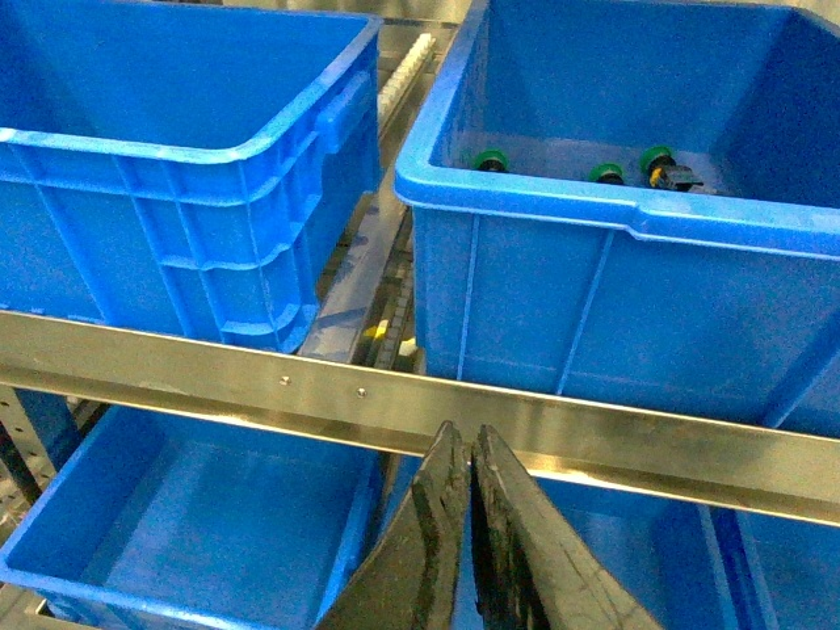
sideways move needed to align with the blue box located at (193, 167)? Reply in plain English.
The left-right offset of the blue box located at (193, 167) with respect to the end effector is 5.2 inches left.

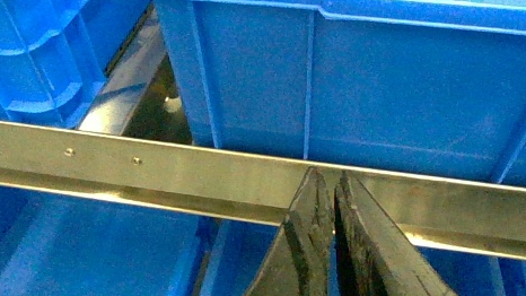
sideways move needed to align with the blue box located at (57, 17)? Reply in plain English.
The left-right offset of the blue box located at (57, 17) with respect to the end effector is 7.1 inches left.

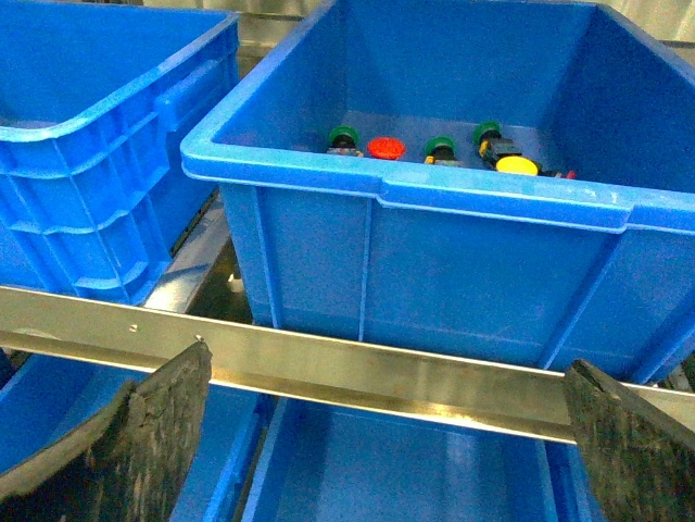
sideways move needed to align with the blue box located at (122, 211)? Reply in plain English.
The left-right offset of the blue box located at (122, 211) with respect to the end effector is 7.1 inches left.

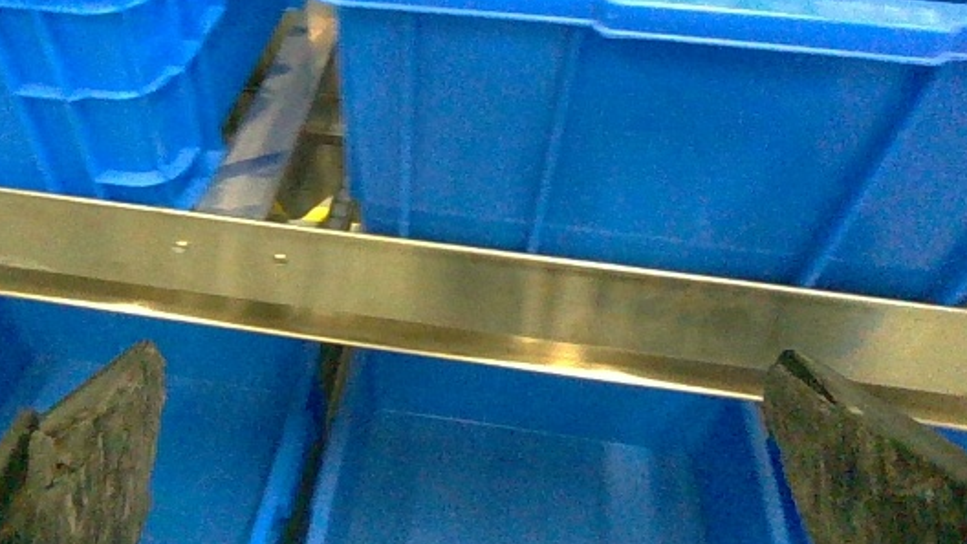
sideways move needed to align with the blue box located at (770, 127)? Reply in plain English.
The left-right offset of the blue box located at (770, 127) with respect to the end effector is 6.0 inches right.

